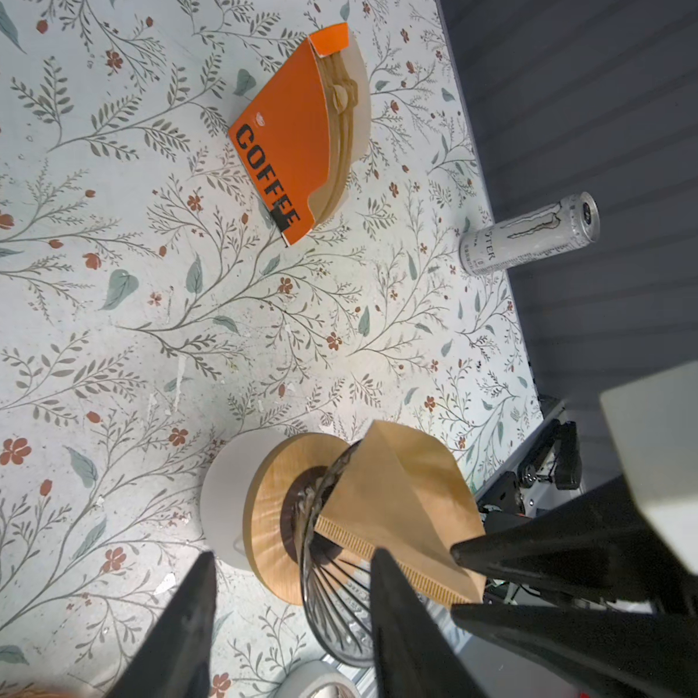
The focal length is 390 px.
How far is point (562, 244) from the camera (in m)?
0.449
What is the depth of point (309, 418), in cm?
38.2
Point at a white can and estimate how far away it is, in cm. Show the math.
Pixel: (530, 236)
Edges: (522, 214), (538, 259)
Span in pixels = sqrt((538 - 522)**2 + (259 - 214)**2) = 48 px
True span ~ 5.4 cm
Distance from the camera = focal length * true span / span in pixels = 390 * 5.4 / 48 = 43.9 cm
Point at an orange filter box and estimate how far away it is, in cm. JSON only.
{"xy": [289, 138], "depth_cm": 31.6}
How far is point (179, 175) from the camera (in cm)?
32.8
